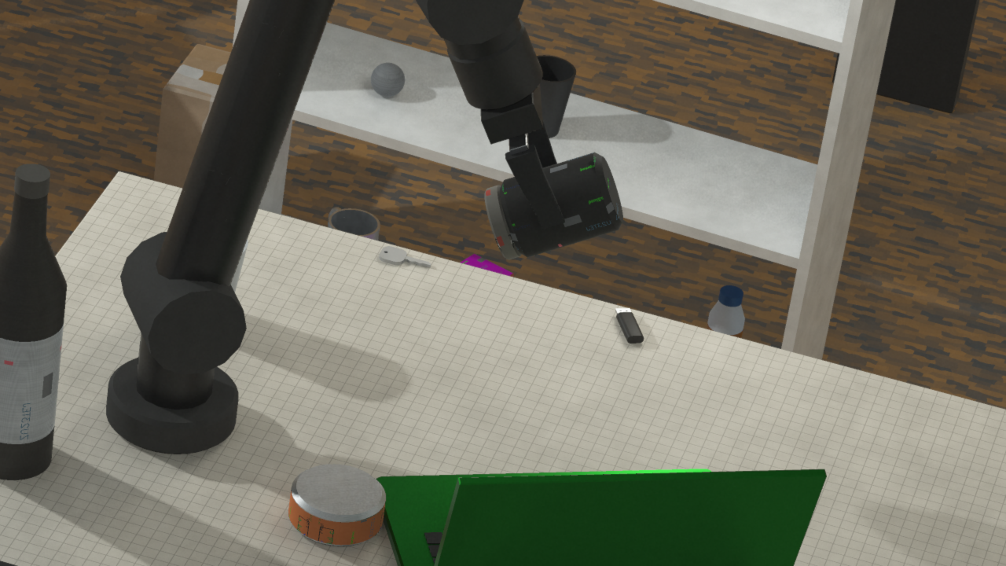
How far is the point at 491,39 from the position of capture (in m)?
3.835

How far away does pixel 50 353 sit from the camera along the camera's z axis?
12.472 ft

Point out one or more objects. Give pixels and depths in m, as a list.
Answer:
- plug [629,325]: 4.185 m
- can [336,505]: 3.832 m

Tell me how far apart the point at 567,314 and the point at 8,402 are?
0.639m

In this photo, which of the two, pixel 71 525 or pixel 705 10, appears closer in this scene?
pixel 71 525

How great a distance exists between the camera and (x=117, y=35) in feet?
19.889

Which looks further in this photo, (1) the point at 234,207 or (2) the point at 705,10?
(2) the point at 705,10

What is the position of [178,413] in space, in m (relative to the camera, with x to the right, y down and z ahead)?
(-0.295, 0.118, 3.919)

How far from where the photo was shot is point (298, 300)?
4.163m

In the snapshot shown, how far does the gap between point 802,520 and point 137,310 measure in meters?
0.633

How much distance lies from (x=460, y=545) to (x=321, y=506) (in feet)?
0.684

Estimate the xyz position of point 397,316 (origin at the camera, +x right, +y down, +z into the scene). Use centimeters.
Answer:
(-10.2, 3.2, 416.2)

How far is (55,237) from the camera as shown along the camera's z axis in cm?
560.9

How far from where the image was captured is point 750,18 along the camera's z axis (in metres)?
5.061

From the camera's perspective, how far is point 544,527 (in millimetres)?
3663

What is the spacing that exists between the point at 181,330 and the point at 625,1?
2566 mm

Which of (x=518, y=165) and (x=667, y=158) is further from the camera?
(x=667, y=158)

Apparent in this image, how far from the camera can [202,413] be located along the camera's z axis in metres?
3.923
